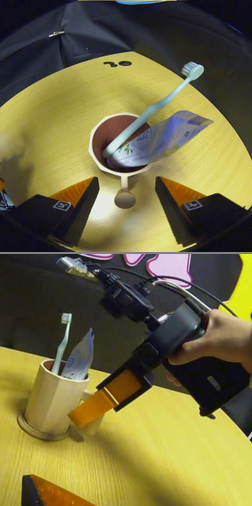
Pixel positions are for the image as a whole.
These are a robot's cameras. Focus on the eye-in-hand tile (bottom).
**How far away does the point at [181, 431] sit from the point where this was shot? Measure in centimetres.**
Approximately 57.6 cm.

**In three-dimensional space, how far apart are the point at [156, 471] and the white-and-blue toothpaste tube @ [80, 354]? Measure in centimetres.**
Approximately 25.3 cm.

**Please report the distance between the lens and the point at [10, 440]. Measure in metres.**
Approximately 0.295 m.

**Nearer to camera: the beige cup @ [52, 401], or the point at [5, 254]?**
The beige cup @ [52, 401].

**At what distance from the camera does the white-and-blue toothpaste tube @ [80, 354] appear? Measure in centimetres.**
Approximately 34.6 cm.

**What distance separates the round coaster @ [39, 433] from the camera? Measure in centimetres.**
Approximately 33.5 cm.

